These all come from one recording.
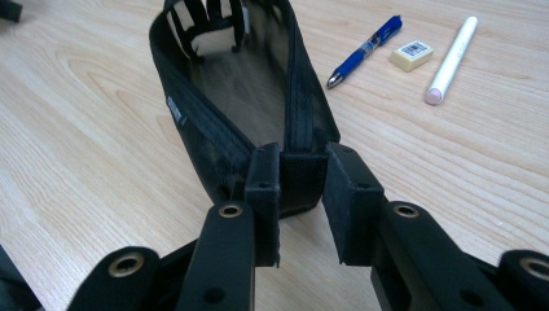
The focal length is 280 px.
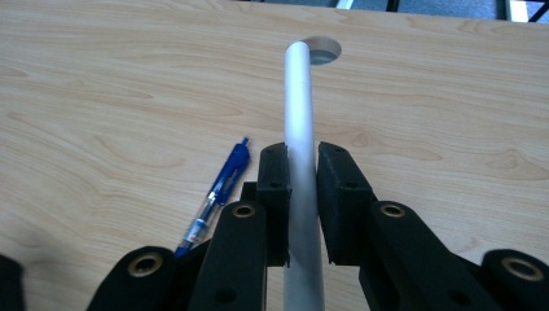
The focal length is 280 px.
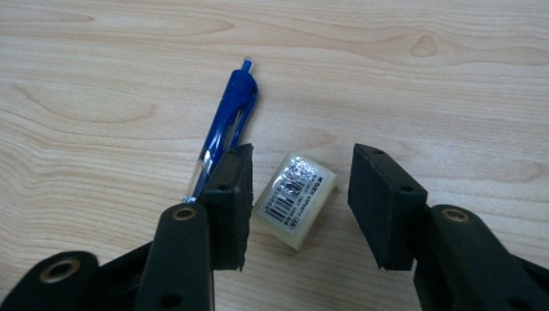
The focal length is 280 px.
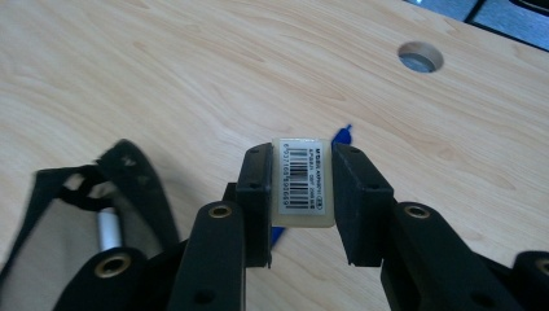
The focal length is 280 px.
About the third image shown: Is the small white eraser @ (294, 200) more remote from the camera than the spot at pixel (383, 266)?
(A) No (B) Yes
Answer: (B)
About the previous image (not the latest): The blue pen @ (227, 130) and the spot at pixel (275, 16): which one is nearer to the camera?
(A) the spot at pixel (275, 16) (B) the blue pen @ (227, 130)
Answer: (B)
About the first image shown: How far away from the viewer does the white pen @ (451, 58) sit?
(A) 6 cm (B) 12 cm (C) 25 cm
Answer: (C)
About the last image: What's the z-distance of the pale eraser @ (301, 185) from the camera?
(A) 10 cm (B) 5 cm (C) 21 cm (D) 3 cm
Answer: (A)
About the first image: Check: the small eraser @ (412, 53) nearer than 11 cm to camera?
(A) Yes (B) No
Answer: (B)
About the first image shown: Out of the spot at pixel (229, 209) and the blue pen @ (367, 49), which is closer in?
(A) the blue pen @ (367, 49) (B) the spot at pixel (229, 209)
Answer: (B)
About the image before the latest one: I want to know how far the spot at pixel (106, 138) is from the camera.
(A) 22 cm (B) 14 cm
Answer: (B)
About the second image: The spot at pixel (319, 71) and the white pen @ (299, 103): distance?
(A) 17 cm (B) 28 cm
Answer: (A)
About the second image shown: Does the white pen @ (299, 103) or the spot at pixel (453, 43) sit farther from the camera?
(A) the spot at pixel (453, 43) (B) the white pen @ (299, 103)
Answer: (A)
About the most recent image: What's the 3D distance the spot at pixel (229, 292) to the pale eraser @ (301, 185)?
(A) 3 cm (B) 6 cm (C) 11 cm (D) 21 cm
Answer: (B)
